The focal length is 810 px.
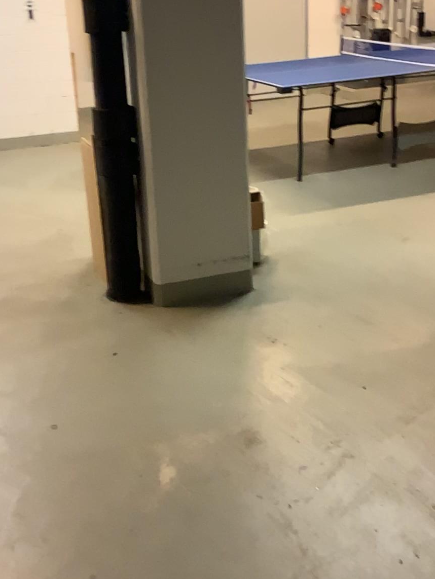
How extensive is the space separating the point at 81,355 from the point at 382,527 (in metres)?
1.56

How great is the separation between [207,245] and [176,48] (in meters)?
0.94

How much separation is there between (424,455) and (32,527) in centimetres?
125

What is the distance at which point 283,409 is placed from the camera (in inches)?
117

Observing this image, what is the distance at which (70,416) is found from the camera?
2977mm

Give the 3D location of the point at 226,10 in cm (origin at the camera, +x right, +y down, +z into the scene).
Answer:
(4, -124, 353)

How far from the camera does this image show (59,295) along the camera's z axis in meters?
4.07

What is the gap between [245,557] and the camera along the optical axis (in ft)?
7.38

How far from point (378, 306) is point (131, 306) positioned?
117cm

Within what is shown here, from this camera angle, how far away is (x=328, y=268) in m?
4.32

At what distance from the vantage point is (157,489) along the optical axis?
8.37 feet

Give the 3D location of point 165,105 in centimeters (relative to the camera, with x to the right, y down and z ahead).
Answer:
(-23, -83, 361)

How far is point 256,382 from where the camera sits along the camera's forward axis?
3.17 metres

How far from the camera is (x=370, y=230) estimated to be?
4.96 metres

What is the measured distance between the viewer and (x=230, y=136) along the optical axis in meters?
3.74

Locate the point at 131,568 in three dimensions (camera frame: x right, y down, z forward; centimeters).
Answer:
(-23, 75, 222)
